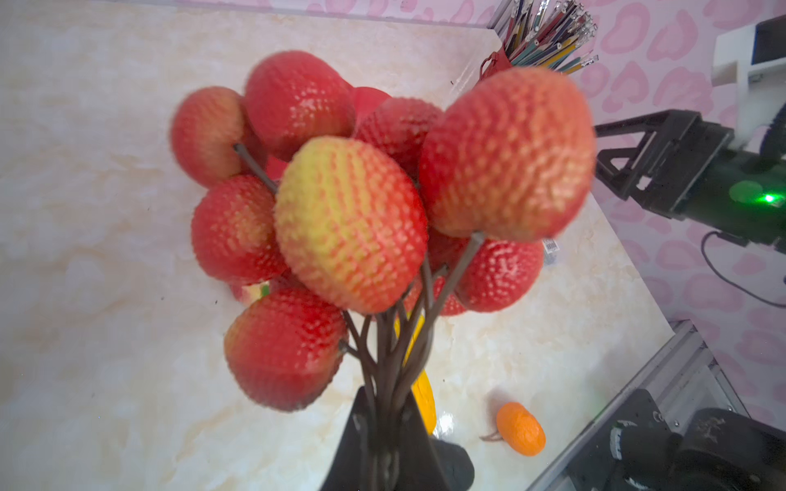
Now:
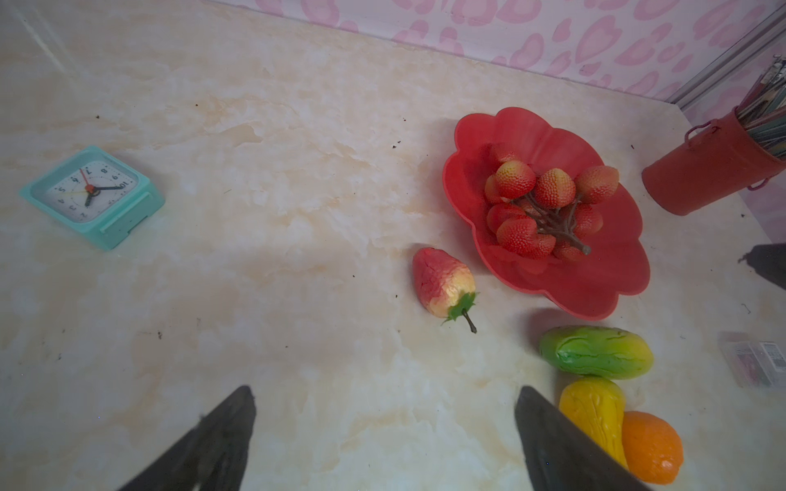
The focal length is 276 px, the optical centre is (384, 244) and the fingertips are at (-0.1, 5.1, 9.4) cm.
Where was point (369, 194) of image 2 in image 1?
[168, 205]
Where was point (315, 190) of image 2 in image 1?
[94, 218]
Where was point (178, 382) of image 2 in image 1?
out of view
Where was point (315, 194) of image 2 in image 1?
[95, 224]
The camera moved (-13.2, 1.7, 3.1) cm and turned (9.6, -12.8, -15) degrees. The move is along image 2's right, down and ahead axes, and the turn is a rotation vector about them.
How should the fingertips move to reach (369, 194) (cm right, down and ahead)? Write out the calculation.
Same point in image 1: (168, 205)
Lens distortion: small
Corrected for the turn = (168, 205) rotated by (-9.6, 12.8, 15) degrees = (265, 214)
Disparity in x = 265 − 369 = -104 px
Pixels from centre = 265 − 384 = -119 px
Depth = (focal length × move right − pixels from centre × move ahead) ÷ disparity = (276 × (-13.2) − (-119) × 3.1) ÷ (-104) = (-3643.2 − (-368.9)) ÷ (-104) = -3274.3 ÷ (-104) = 31.5 cm
Right of the camera ≈ -1.6 cm
Down from the camera ≈ -5.3 cm
From the fingertips = (right, down, depth) − fingertips = (-1.6, -5.3, 31.5) − (-0.1, 5.1, 9.4) = (-1.5, -10.4, 22.1) cm
Between the fingers? no
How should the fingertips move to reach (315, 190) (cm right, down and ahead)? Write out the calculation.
Same point in image 1: (94, 218)
Lens distortion: small
Corrected for the turn = (94, 218) rotated by (-9.6, 12.8, 15) degrees = (211, 211)
Disparity in x = 211 − 315 = -104 px
Pixels from centre = 211 − 384 = -173 px
Depth = (focal length × move right − pixels from centre × move ahead) ÷ disparity = (276 × (-13.2) − (-173) × 3.1) ÷ (-104) = (-3643.2 − (-536.3)) ÷ (-104) = -3106.9 ÷ (-104) = 29.9 cm
Right of the camera ≈ -7.5 cm
Down from the camera ≈ -5.5 cm
From the fingertips = (right, down, depth) − fingertips = (-7.5, -5.5, 29.9) − (-0.1, 5.1, 9.4) = (-7.4, -10.6, 20.5) cm
Between the fingers? no
